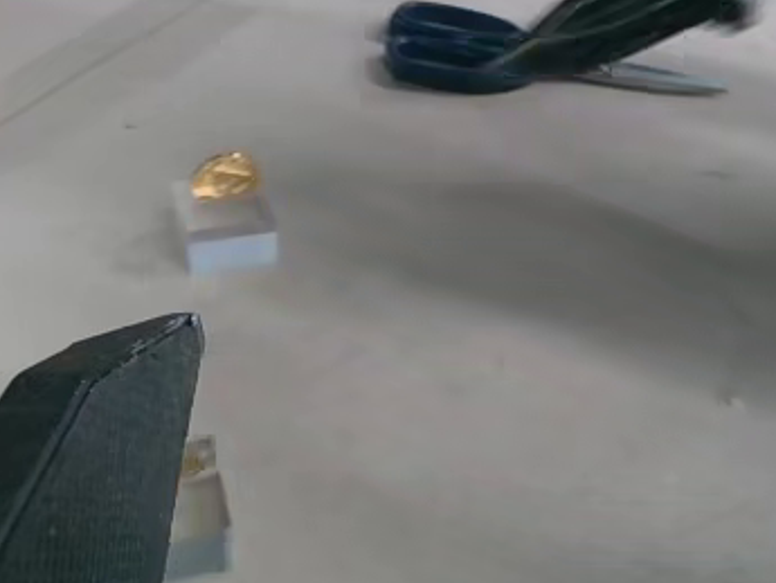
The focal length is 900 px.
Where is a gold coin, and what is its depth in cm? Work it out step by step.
Location: (230, 176)
Opposite edges: (192, 182), (256, 169)
Span in pixels = √((256 − 192)² + (182 − 169)²) = 65 px
True span ≈ 2.1 cm
Distance = focal length × true span / span in pixels = 900 × 2.1 / 65 = 29.1 cm
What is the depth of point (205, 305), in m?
0.28
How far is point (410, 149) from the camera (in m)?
0.36
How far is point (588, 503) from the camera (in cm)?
23.9
